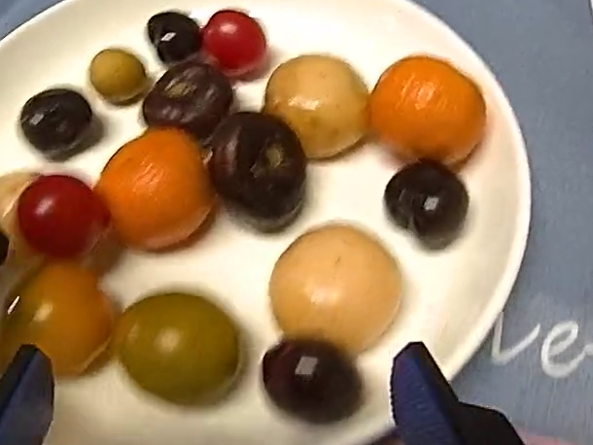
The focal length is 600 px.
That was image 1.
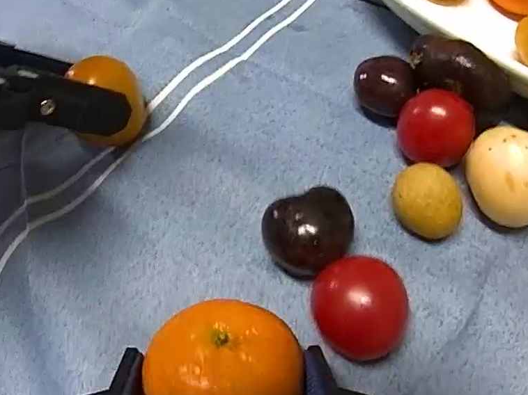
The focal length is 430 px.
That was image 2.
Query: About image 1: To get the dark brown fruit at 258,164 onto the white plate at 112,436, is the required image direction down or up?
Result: Down
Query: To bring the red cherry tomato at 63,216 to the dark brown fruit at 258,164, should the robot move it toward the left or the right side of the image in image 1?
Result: Right
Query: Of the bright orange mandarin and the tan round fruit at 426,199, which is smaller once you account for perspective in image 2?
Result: The tan round fruit
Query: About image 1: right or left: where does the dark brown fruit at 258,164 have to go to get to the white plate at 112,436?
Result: Left
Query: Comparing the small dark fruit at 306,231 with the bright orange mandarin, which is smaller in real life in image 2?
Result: The small dark fruit
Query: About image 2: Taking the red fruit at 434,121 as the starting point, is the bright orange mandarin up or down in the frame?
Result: Down
